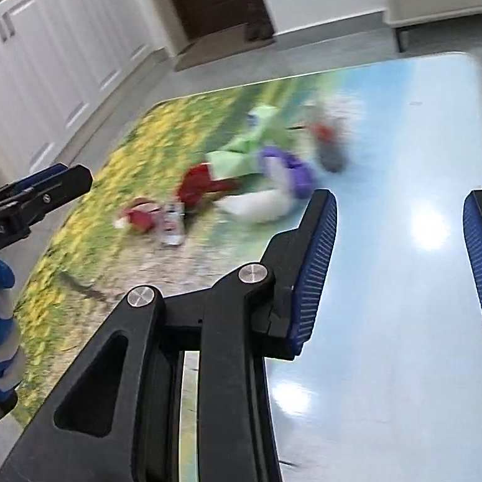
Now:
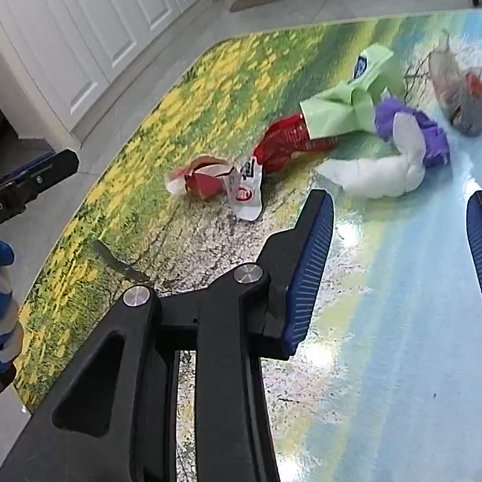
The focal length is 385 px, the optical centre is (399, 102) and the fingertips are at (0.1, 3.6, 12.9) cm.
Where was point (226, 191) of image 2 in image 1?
[157, 224]
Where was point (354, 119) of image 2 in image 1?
[248, 165]
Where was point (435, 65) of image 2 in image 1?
[311, 118]
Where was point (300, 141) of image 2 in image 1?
[210, 183]
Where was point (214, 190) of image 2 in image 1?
[148, 223]
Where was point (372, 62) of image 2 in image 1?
[261, 119]
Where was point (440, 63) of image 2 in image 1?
[308, 117]
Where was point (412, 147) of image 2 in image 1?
[282, 183]
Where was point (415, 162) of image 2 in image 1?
[285, 194]
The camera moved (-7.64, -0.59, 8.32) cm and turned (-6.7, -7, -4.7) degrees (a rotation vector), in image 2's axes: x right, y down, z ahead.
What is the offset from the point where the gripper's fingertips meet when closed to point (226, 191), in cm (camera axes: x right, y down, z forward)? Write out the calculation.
Same point in image 1: (157, 224)
Lens distortion: too large to triangulate
Depth by eye ≈ 29.0 cm
Right of the camera ≈ -14.3 cm
Down from the camera ≈ 7.4 cm
Offset = (right, down, depth) − fingertips = (-14.3, 7.4, 29.0) − (0.1, 3.6, 12.9) = (-14.4, 3.8, 16.1) cm
If I closed now, would that point be between the fingertips? no
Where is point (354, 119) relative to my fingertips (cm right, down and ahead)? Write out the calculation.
Same point in image 1: (248, 165)
Lens distortion: too large to triangulate
Depth by eye ≈ 31.4 cm
Right of the camera = (x − centre x) × depth ÷ focal length = (354 − 399) × 31.4 ÷ 385 = -3.7 cm
Down from the camera = (y − centre y) × depth ÷ focal length = (119 − 102) × 31.4 ÷ 385 = 1.4 cm
Offset = (right, down, depth) − fingertips = (-3.7, 1.4, 31.4) − (0.1, 3.6, 12.9) = (-3.8, -2.2, 18.5) cm
If I closed now, would that point be between the fingertips? no
